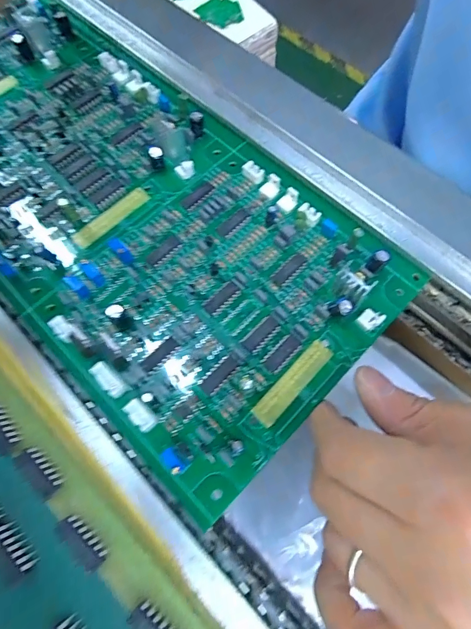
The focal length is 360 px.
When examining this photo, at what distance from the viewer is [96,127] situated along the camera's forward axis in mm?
208

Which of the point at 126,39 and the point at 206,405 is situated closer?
the point at 206,405

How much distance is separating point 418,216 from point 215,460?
0.146m

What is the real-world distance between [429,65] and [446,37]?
1.4cm

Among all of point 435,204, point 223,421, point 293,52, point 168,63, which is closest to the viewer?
point 223,421

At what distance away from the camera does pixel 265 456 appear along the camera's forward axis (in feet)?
0.467

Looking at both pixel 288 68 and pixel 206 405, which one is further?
pixel 288 68

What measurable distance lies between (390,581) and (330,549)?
0.024 meters

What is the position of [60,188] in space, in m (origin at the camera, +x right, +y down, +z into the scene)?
(-0.093, -0.067, 0.191)

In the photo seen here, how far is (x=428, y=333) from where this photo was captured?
19.5 cm

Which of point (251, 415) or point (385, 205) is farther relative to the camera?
point (385, 205)

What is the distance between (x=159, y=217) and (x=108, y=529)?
0.453ft

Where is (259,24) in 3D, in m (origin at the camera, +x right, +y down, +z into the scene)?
(0.042, -0.500, 0.619)

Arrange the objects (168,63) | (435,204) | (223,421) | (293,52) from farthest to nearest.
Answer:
(293,52) > (168,63) > (435,204) > (223,421)

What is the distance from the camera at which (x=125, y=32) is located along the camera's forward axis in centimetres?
22.6

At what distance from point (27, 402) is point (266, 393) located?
3.71 inches

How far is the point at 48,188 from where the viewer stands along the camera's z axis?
0.192 metres

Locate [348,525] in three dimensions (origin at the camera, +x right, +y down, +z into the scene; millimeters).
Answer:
(37, 68, 117)

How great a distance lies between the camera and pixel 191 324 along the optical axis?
164 mm

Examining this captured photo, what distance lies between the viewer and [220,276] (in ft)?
0.567

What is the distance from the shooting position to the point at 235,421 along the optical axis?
0.148m

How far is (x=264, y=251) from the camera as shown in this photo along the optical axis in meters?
0.177

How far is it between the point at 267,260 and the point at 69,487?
0.405 feet
